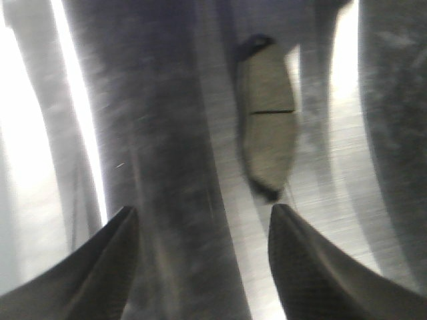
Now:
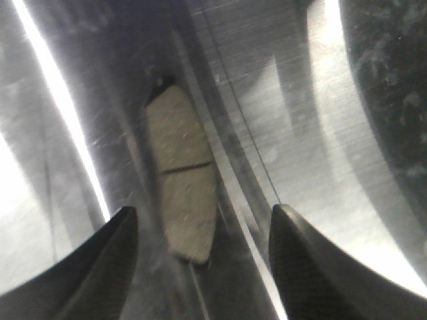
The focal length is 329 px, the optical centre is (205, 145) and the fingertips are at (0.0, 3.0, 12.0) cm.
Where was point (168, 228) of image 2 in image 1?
[253, 157]
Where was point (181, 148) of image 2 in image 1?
[272, 94]
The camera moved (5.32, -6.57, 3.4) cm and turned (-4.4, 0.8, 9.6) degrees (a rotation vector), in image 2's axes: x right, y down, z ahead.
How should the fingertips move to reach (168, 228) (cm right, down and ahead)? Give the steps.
In image 1: (253, 157)
Lens distortion: small
With the camera's turn undone = (253, 157) rotated by (4.4, -0.8, -9.6) degrees = (248, 124)
Parallax in y = 124 - 228 = -104 px
Pixels from centre = 124 - 145 = -21 px
Depth = (focal length * move down - pixels from centre * move ahead) / parallax = (329 * (-6.57) - (-21) * 3.4) / (-104) = (-2161.53 - (-71.4)) / (-104) = -2090.13 / (-104) = 20.1 cm
Right of the camera = (x - centre x) * depth / focal length = (168 - 205) * 20.1 / 329 = -2.3 cm
Down from the camera = (y - centre y) * depth / focal length = (228 - 145) * 20.1 / 329 = 5.1 cm
From the fingertips = (right, down, depth) - fingertips = (-2.3, 5.1, 20.1) - (0.0, 3.0, 12.0) = (-2.3, 2.1, 8.1) cm
If I closed now, would that point be between the fingertips? no
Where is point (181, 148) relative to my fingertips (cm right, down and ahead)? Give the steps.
In image 1: (272, 94)
Lens distortion: small
With the camera's turn undone = (272, 94) rotated by (4.4, -0.8, -9.6) degrees = (257, 58)
Parallax in y = 58 - 148 = -90 px
Pixels from centre = 58 - 145 = -87 px
Depth = (focal length * move down - pixels from centre * move ahead) / parallax = (329 * (-6.57) - (-87) * 3.4) / (-90) = (-2161.53 - (-295.8)) / (-90) = -1865.73 / (-90) = 20.7 cm
Right of the camera = (x - centre x) * depth / focal length = (181 - 205) * 20.7 / 329 = -1.5 cm
Down from the camera = (y - centre y) * depth / focal length = (148 - 145) * 20.7 / 329 = 0.2 cm
From the fingertips = (right, down, depth) - fingertips = (-1.5, 0.2, 20.7) - (0.0, 3.0, 12.0) = (-1.5, -2.8, 8.7) cm
If I closed now, would that point be between the fingertips? no
